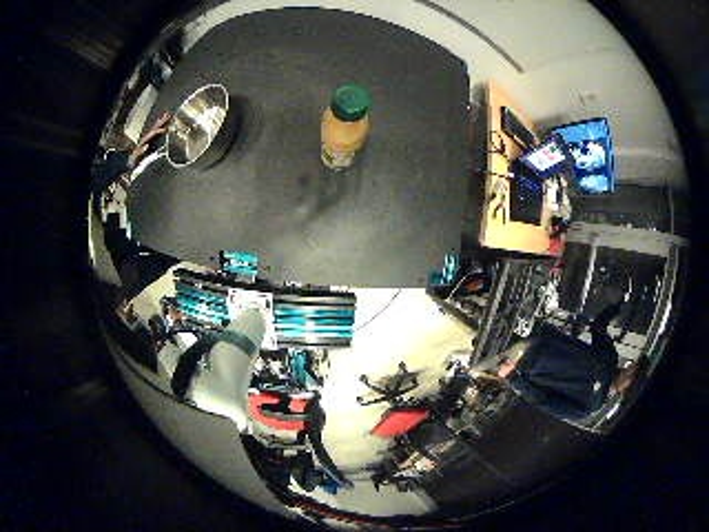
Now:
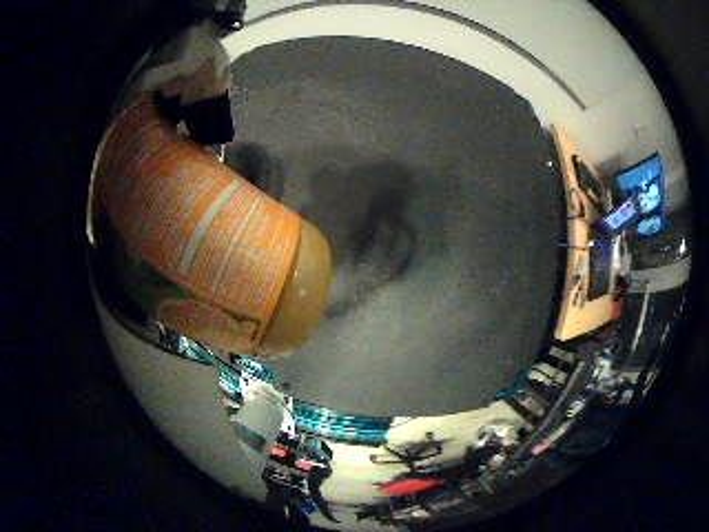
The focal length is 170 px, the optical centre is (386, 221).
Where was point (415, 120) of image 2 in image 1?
[361, 74]
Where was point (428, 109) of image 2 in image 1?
[372, 66]
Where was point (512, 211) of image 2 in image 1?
[429, 135]
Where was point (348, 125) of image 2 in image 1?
[313, 77]
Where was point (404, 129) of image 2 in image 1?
[353, 79]
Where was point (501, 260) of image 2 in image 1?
[419, 165]
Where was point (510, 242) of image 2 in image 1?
[426, 155]
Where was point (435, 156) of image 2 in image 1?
[373, 97]
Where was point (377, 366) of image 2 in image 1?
[337, 233]
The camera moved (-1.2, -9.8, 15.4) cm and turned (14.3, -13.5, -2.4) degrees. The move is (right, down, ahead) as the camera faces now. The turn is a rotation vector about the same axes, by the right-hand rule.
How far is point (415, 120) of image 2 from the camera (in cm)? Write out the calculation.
In image 1: (361, 74)
Lens distortion: too large to triangulate
Depth ≈ 29.8 cm
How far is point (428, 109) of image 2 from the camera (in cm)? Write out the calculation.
In image 1: (372, 66)
Lens distortion: too large to triangulate
Depth ≈ 31.0 cm
